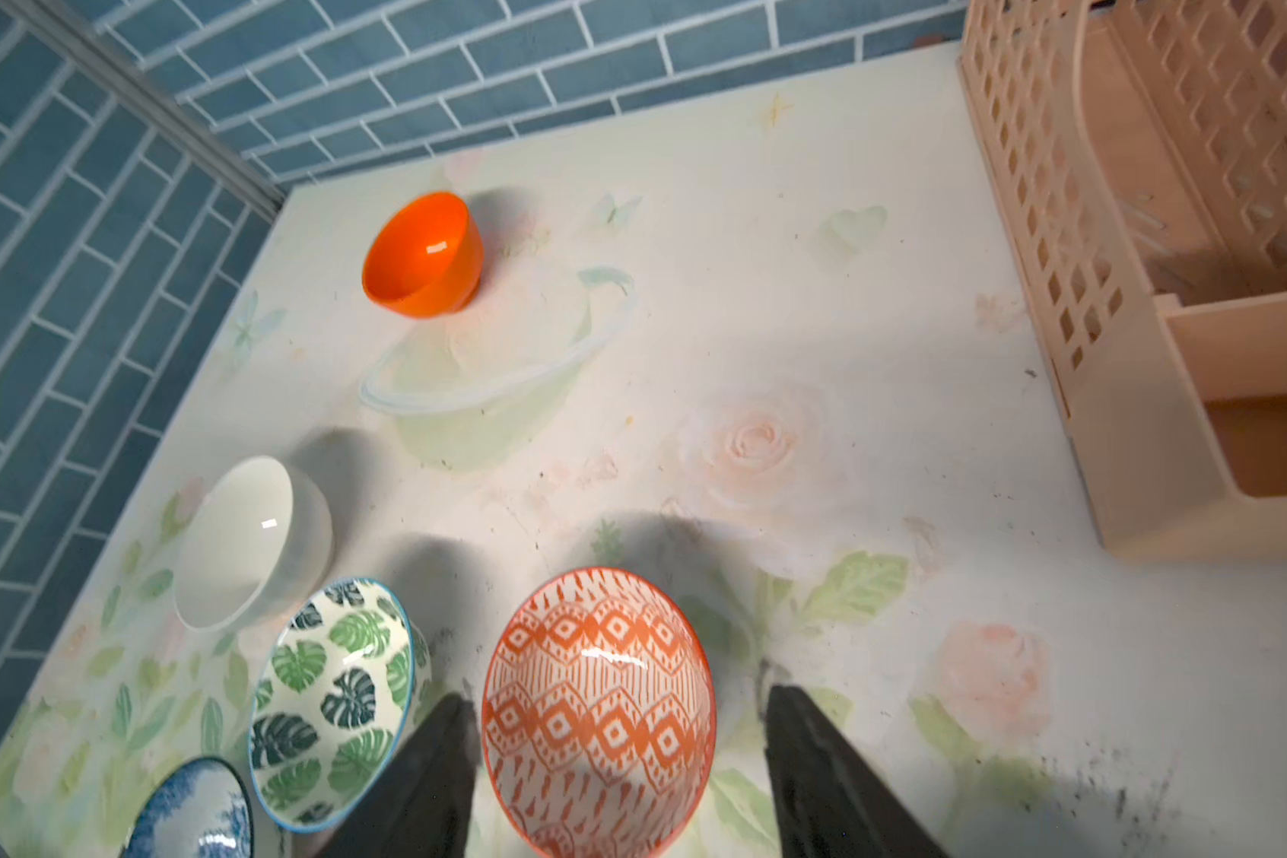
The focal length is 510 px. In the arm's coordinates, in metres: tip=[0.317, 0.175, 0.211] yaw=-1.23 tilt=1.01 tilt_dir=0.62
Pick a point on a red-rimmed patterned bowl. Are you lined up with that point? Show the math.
Red-rimmed patterned bowl: pixel (597, 688)
Where the gripper would land if lowered vertically: (766, 712)
Gap right in the image: about -0.089 m
Gap up in the image: about 0.010 m
Image right, in the arm's axes = (cos(yaw), sin(yaw)) = (cos(-1.23), sin(-1.23)) = (0.334, -0.942)
Image up, in the arm's axes = (-sin(yaw), cos(yaw)) = (0.942, 0.334)
Move = gap right * image right + gap up * image up = -0.089 * (0.334, -0.942) + 0.010 * (0.942, 0.334) = (-0.020, 0.087) m
Target = tip + move = (0.317, 0.175) + (-0.020, 0.087) = (0.297, 0.262) m
Distance to move = sqrt((-0.020)^2 + 0.087^2) = 0.089 m
Lined up (within 0.02 m)? 0.089 >= 0.02, so no
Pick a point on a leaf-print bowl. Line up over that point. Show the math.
Leaf-print bowl: pixel (349, 669)
Where the gripper would land if lowered vertically: (766, 712)
Gap right in the image: about -0.271 m
Gap up in the image: about 0.021 m
Image right, in the arm's axes = (cos(yaw), sin(yaw)) = (cos(-1.23), sin(-1.23)) = (0.334, -0.942)
Image up, in the arm's axes = (-sin(yaw), cos(yaw)) = (0.942, 0.334)
Move = gap right * image right + gap up * image up = -0.271 * (0.334, -0.942) + 0.021 * (0.942, 0.334) = (-0.071, 0.262) m
Target = tip + move = (0.317, 0.175) + (-0.071, 0.262) = (0.246, 0.437) m
Distance to move = sqrt((-0.071)^2 + 0.262^2) = 0.271 m
Already lined up (within 0.02 m)? 0.271 >= 0.02, so no
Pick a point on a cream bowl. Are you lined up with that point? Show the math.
Cream bowl: pixel (262, 545)
Where the gripper would land if lowered vertically: (766, 712)
Gap right in the image: about -0.379 m
Gap up in the image: about 0.106 m
Image right, in the arm's axes = (cos(yaw), sin(yaw)) = (cos(-1.23), sin(-1.23)) = (0.334, -0.942)
Image up, in the arm's axes = (-sin(yaw), cos(yaw)) = (0.942, 0.334)
Move = gap right * image right + gap up * image up = -0.379 * (0.334, -0.942) + 0.106 * (0.942, 0.334) = (-0.027, 0.392) m
Target = tip + move = (0.317, 0.175) + (-0.027, 0.392) = (0.290, 0.567) m
Distance to move = sqrt((-0.027)^2 + 0.392^2) = 0.393 m
Lined up (within 0.02 m)? 0.393 >= 0.02, so no
